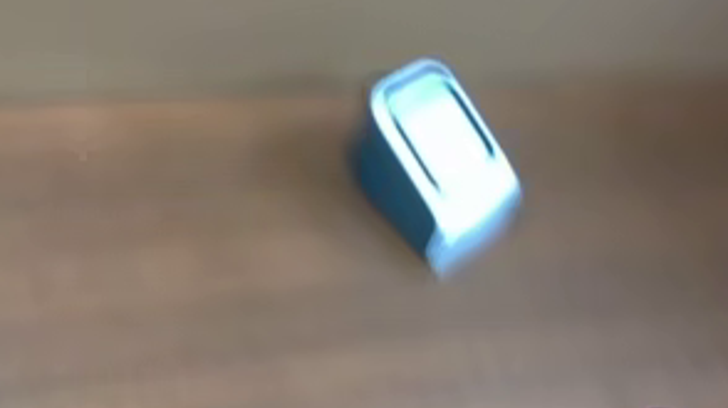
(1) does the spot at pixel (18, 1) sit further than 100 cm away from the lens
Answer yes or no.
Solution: no
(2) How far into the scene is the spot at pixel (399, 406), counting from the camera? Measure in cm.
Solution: Maybe 55.9 cm.
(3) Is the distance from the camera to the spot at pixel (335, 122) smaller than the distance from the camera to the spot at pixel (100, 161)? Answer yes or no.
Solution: no
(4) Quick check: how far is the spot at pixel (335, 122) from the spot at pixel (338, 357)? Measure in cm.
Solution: That's roughly 21.4 cm.
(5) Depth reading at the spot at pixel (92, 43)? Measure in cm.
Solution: Looks like 57.3 cm.
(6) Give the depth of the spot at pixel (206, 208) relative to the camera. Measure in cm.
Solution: Around 59.6 cm.
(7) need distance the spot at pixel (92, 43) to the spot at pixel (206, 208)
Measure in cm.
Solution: About 15.1 cm.
